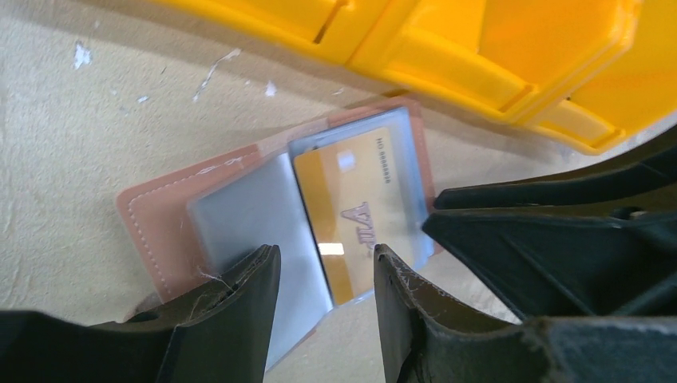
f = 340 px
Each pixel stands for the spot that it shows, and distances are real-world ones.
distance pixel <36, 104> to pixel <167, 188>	2.0 inches
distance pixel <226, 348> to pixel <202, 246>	3.0 inches
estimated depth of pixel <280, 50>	6.3 inches
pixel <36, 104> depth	4.7 inches
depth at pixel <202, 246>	5.7 inches
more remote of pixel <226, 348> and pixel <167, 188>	pixel <167, 188>
